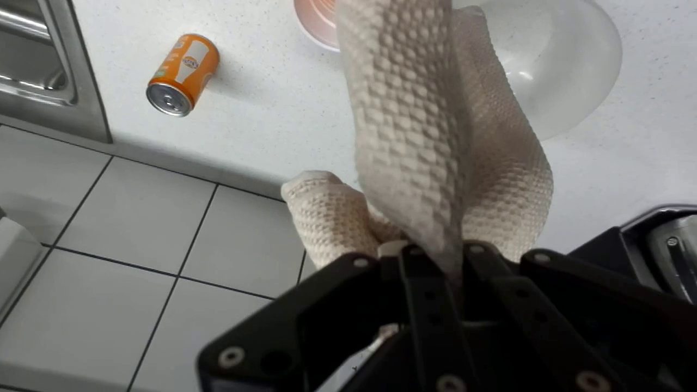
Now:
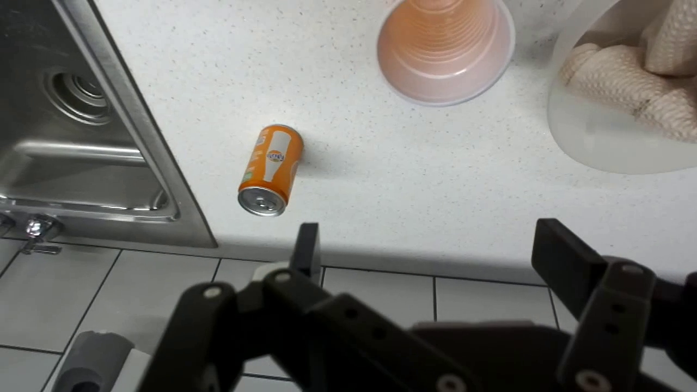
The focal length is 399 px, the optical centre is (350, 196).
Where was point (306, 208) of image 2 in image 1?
[211, 122]
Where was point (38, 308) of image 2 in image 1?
out of view
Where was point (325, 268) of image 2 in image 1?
[218, 185]
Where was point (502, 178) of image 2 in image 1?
hidden
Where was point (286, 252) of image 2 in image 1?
[184, 163]
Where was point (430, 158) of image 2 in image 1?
[329, 102]
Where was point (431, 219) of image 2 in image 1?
[321, 158]
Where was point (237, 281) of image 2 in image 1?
[128, 183]
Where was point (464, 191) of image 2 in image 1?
[351, 138]
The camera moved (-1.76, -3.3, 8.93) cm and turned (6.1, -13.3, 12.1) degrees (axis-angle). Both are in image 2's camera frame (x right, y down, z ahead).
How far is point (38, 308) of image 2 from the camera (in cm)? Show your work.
In image 1: out of view, so can't triangulate
Estimated depth ≈ 73.1 cm
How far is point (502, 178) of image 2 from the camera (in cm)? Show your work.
In image 1: hidden, so can't triangulate
Estimated depth ≈ 51.1 cm
